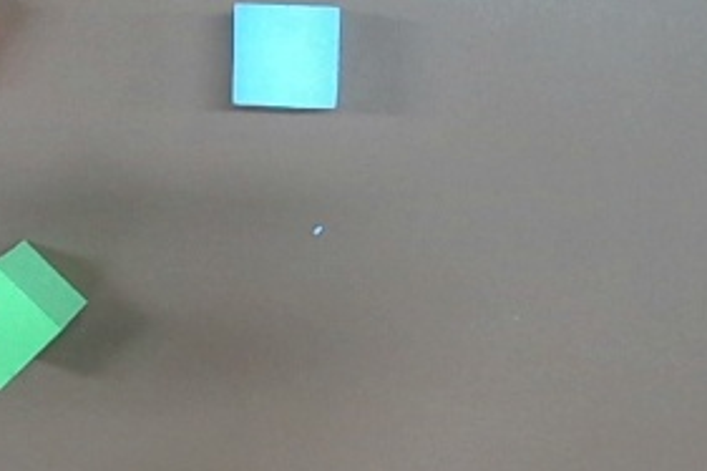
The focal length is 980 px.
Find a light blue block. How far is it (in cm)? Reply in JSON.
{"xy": [288, 44], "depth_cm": 56.5}
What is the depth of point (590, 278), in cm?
64.9
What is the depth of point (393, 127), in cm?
63.1
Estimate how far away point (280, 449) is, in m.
0.68
